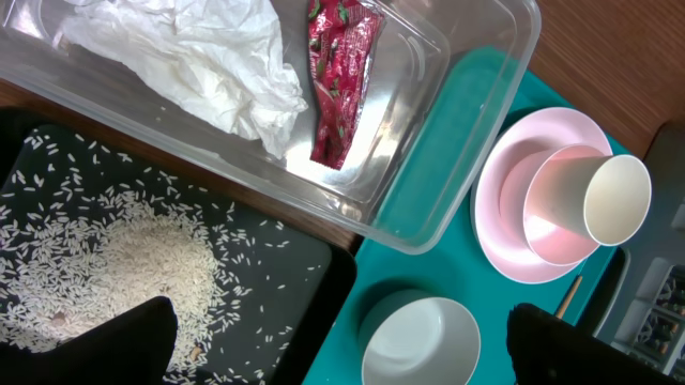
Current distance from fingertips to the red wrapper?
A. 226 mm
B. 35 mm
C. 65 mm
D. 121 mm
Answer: A
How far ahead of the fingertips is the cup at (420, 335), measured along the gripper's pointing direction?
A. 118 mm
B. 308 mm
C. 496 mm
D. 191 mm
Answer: D
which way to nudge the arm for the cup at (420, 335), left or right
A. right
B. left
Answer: A
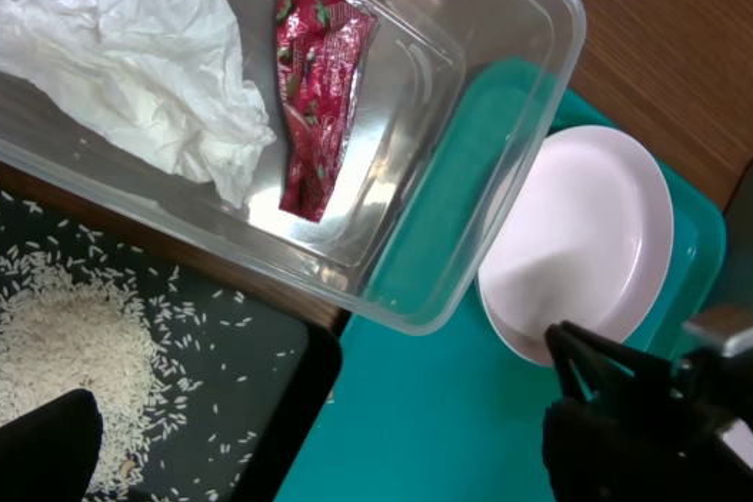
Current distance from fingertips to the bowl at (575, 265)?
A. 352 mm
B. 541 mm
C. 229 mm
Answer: A
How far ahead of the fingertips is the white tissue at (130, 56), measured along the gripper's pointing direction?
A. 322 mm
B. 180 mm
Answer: B
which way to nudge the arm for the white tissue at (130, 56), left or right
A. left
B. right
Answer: A
